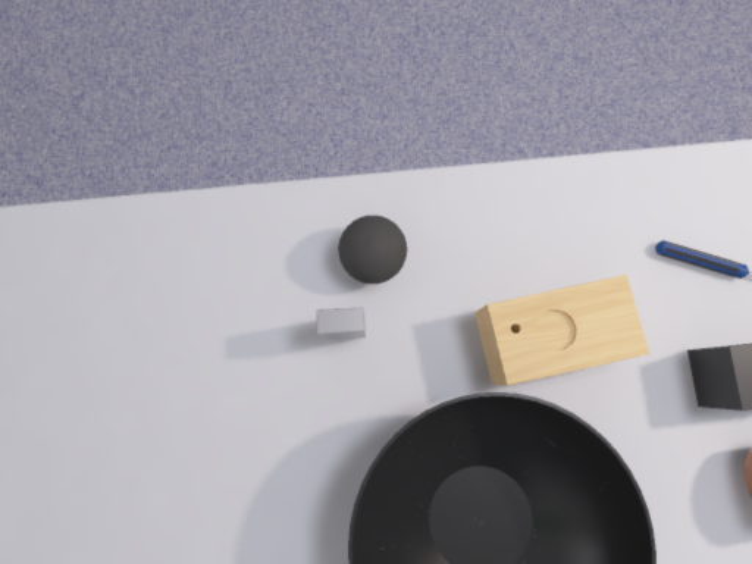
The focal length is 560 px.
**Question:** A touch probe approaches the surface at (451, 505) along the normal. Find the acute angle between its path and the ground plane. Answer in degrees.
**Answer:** 90°

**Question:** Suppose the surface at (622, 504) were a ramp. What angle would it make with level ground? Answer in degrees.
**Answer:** 68°

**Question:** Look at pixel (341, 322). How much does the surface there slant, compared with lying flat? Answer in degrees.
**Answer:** 0°

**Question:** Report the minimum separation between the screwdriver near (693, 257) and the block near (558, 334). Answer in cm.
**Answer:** 5.7 centimetres

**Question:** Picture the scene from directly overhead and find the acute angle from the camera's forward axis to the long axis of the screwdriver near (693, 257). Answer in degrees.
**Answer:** 73°

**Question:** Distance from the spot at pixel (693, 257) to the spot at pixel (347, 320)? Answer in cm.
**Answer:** 30.2 centimetres

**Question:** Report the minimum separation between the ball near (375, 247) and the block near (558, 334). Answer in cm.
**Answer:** 7.1 centimetres

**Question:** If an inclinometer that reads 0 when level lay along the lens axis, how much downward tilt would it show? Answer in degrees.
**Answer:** 80°

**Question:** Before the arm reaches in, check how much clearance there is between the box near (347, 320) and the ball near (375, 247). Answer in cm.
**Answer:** 2.5 centimetres

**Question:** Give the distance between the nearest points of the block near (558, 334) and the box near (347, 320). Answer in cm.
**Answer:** 9.4 centimetres

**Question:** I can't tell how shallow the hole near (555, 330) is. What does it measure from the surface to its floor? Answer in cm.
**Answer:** 0.4 centimetres

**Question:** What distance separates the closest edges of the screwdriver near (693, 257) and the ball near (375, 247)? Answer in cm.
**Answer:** 21.6 centimetres

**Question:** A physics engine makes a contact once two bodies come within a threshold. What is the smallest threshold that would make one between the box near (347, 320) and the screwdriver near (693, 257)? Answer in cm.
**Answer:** 25.7 centimetres

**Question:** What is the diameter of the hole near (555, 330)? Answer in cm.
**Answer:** 3.1 centimetres

